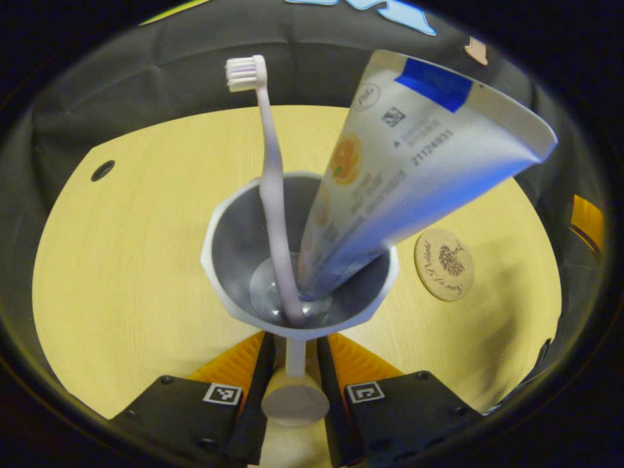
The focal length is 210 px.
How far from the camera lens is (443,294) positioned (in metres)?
0.189

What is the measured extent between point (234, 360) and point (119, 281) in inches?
6.94

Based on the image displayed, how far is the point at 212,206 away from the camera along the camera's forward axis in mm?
208

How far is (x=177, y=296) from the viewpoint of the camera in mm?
153

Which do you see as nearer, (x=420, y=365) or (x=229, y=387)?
(x=229, y=387)

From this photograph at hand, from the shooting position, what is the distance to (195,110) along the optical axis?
34.5 cm

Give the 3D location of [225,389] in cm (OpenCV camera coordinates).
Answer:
(-3.3, 7.2, 5.6)

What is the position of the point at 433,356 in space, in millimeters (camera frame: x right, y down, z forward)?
(133, 142, 154)

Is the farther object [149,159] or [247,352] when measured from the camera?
[149,159]

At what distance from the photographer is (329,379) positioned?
7.2 cm

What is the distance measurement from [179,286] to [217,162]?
0.613ft

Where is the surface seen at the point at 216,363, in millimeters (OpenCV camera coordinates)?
(-46, 75, 78)

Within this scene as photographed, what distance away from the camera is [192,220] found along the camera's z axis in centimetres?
19.6

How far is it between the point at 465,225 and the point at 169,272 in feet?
1.254

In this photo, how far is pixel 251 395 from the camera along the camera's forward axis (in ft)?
0.188

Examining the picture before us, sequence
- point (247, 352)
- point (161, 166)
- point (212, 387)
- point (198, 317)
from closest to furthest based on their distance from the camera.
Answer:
1. point (212, 387)
2. point (247, 352)
3. point (198, 317)
4. point (161, 166)

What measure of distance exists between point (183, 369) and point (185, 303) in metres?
0.073

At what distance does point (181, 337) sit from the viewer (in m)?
0.134

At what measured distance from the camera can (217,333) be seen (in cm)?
14.4

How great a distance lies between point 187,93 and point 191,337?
512 mm

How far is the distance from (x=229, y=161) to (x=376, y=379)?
0.951 feet

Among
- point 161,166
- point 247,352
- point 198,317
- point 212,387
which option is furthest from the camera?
point 161,166

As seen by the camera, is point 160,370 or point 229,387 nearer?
point 229,387
